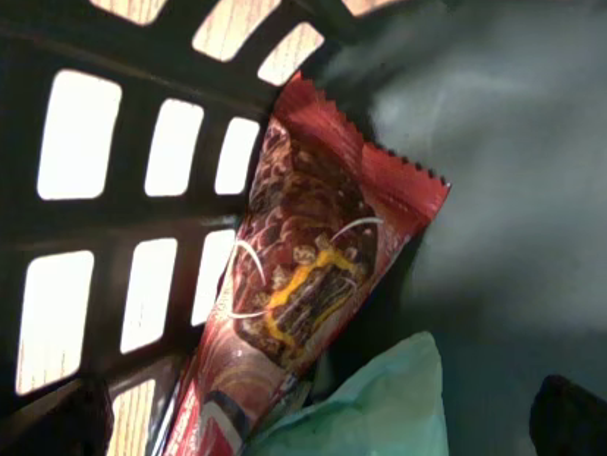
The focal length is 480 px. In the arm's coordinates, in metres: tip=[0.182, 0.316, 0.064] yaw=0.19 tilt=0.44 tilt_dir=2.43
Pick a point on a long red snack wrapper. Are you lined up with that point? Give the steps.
Long red snack wrapper: at (302, 286)
Where the gripper would land: (363, 327)
Gap right in the image: about -0.012 m
Gap up in the image: about 0.016 m
Image right, in the arm's axes = (cos(yaw), sin(yaw)) = (cos(0.19), sin(0.19)) = (0.982, 0.189)
Image up, in the arm's axes = (-sin(yaw), cos(yaw)) = (-0.189, 0.982)
Move = gap right * image right + gap up * image up = -0.012 * (0.982, 0.189) + 0.016 * (-0.189, 0.982) = (-0.015, 0.013) m
Goal = tip + move = (0.182, 0.316) + (-0.015, 0.013) = (0.167, 0.329) m
Length of the move = sqrt((-0.015)^2 + 0.013^2) = 0.01985 m
Lined up (within 0.02 m)? 0.01985 < 0.02, so yes
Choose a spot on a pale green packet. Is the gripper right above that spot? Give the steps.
Pale green packet: at (368, 431)
Where the gripper would land: (363, 327)
Gap right in the image: about 0.007 m
Gap up in the image: about -0.020 m
Image right, in the arm's axes = (cos(yaw), sin(yaw)) = (cos(0.19), sin(0.19)) = (0.982, 0.189)
Image up, in the arm's axes = (-sin(yaw), cos(yaw)) = (-0.189, 0.982)
Move = gap right * image right + gap up * image up = 0.007 * (0.982, 0.189) + (-0.020) * (-0.189, 0.982) = (0.011, -0.018) m
Goal = tip + move = (0.182, 0.316) + (0.011, -0.018) = (0.193, 0.298) m
Length of the move = sqrt(0.011^2 + (-0.018)^2) = 0.021 m
Lined up (within 0.02 m)? 0.021 >= 0.02, so no
